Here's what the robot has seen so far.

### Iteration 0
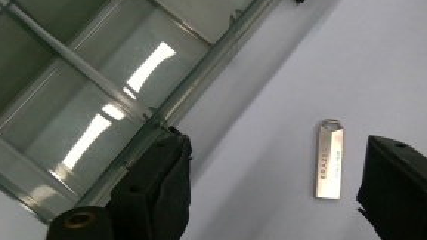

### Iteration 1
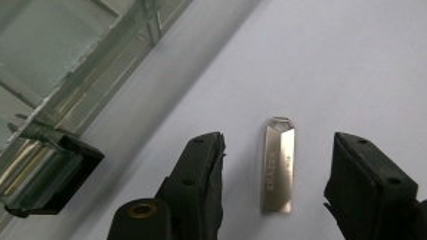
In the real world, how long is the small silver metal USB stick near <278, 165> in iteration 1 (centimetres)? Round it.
4

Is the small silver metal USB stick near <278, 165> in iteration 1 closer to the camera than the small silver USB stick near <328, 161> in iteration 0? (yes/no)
Yes

